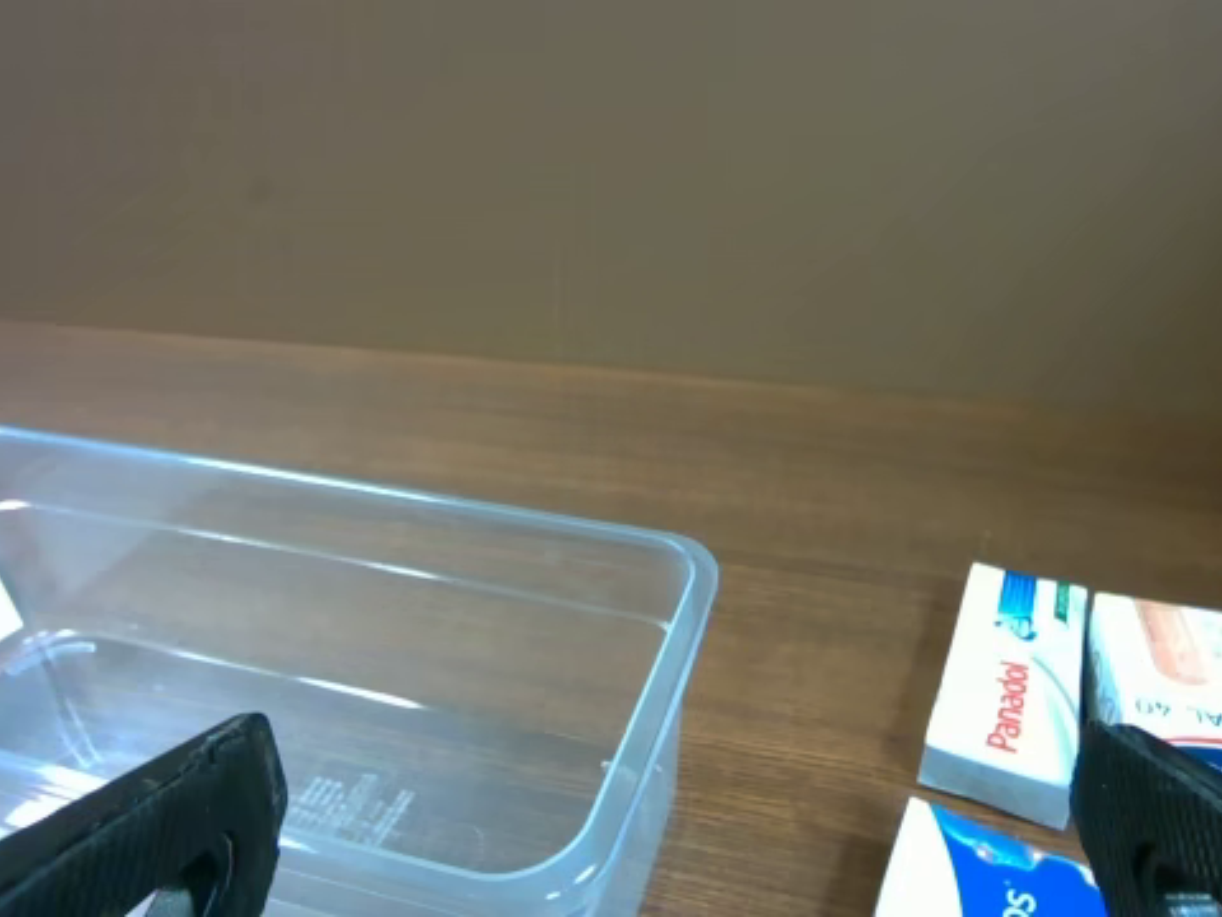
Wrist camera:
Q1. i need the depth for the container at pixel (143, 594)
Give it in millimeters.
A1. 337

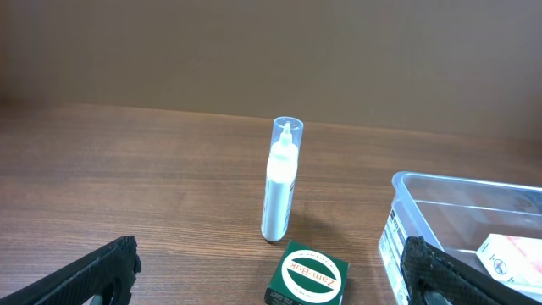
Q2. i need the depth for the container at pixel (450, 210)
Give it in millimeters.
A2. 308

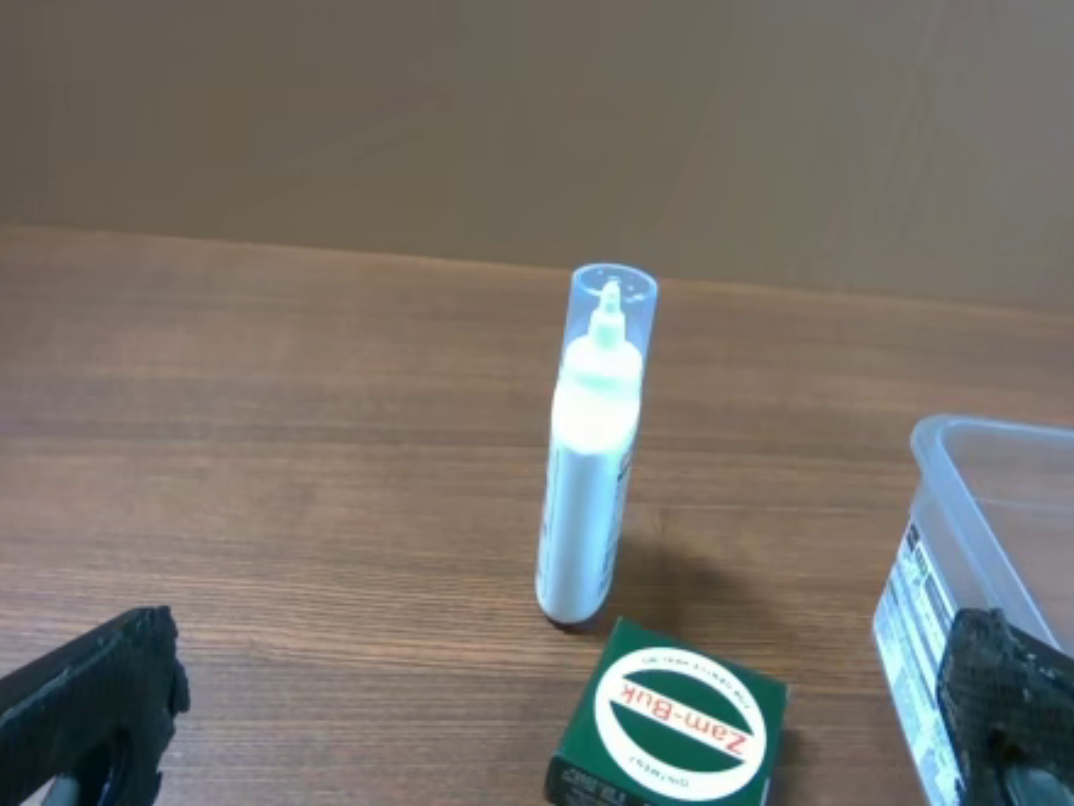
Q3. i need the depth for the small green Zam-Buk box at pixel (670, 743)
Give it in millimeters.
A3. 250

